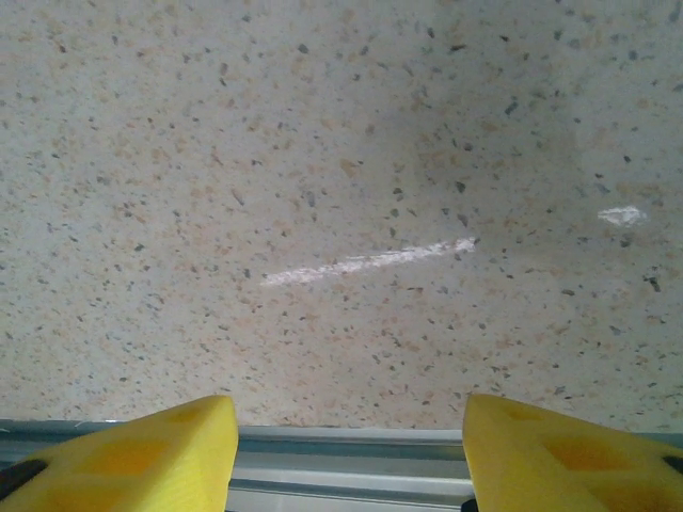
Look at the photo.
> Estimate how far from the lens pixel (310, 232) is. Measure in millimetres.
Around 141 millimetres.
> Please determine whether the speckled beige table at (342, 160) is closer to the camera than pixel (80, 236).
yep
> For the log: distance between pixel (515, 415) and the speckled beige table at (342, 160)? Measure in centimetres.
roughly 8 centimetres
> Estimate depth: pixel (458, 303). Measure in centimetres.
Maybe 14 centimetres.
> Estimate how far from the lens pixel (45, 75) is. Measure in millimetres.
142 millimetres, roughly.
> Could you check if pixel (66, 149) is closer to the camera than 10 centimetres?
nope
